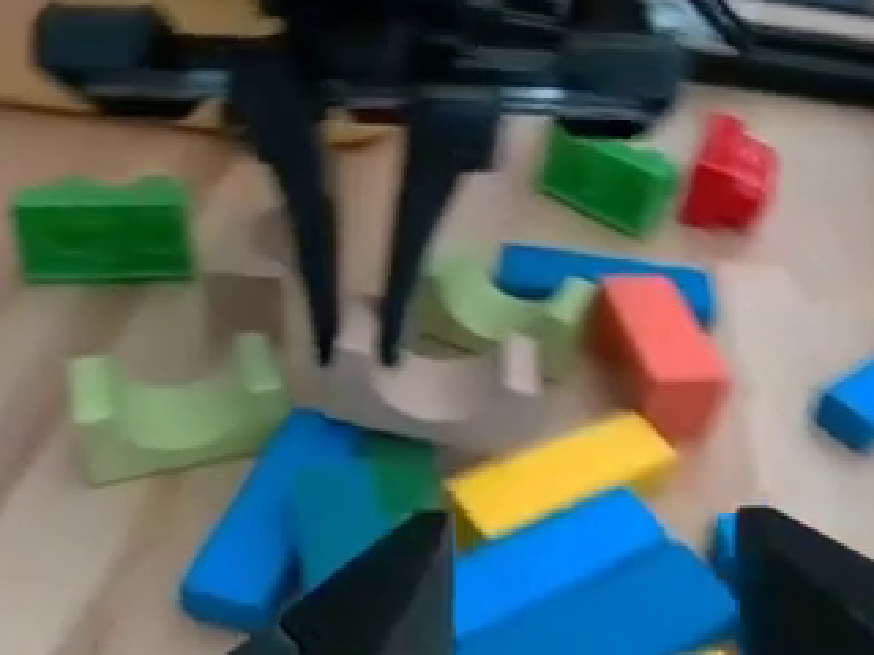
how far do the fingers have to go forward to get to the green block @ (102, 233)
24.0 cm.
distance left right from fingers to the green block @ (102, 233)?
16.6 cm to the left.
